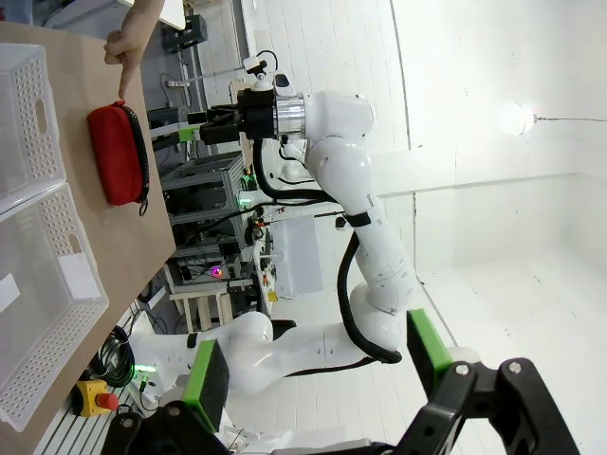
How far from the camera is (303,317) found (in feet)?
13.071

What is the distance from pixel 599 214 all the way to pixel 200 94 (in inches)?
233.05

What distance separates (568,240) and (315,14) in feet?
17.067

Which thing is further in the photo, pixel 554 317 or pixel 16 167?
pixel 554 317

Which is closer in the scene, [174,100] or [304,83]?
[174,100]

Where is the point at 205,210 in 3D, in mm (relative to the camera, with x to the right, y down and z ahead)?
(-739, -164, 2506)

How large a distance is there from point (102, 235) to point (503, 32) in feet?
16.246

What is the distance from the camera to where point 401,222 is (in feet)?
15.269

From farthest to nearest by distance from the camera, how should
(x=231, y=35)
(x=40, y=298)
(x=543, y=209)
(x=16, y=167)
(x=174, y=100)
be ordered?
(x=543, y=209) > (x=231, y=35) > (x=174, y=100) > (x=40, y=298) > (x=16, y=167)

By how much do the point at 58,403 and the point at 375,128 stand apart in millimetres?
4269

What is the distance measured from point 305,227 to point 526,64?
12.767 feet

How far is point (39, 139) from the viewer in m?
0.386

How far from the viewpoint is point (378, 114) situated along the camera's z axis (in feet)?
13.352

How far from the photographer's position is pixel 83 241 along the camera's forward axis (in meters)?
0.456

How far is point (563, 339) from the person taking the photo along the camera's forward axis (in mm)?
2993

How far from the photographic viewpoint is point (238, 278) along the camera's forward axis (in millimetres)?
2790

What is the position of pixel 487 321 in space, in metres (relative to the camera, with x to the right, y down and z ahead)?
(2.200, 1.071, 3.653)

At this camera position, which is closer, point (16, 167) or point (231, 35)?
point (16, 167)

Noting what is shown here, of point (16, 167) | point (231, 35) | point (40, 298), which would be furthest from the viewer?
point (231, 35)

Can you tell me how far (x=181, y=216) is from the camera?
97.07 inches

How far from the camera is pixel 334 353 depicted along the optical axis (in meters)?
0.740

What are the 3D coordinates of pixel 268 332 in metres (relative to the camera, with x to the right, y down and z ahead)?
(-0.090, 0.256, 0.858)

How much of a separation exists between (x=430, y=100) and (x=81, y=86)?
13.788ft
